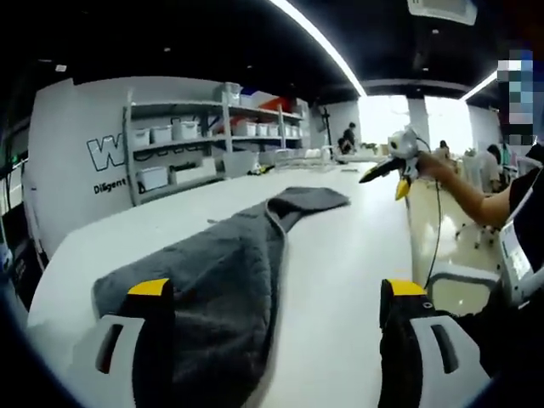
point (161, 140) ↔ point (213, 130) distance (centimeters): 130.7
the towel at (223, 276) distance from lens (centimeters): 20.9
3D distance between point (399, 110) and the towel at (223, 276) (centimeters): 630.7
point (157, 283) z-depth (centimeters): 8.4
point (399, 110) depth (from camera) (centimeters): 409.5
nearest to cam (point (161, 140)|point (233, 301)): point (233, 301)
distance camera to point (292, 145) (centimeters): 485.4
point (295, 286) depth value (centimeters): 21.0
